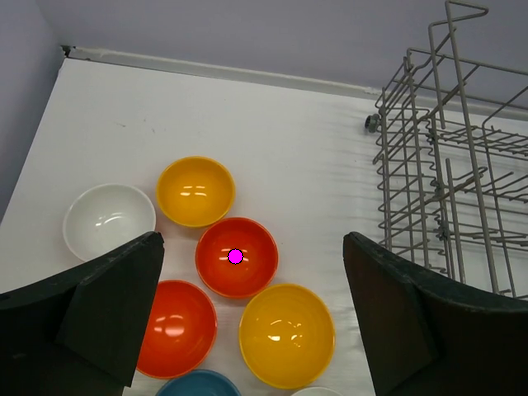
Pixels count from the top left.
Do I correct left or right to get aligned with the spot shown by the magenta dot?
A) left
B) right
A
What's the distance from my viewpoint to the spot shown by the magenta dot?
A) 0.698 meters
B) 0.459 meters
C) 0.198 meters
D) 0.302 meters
B
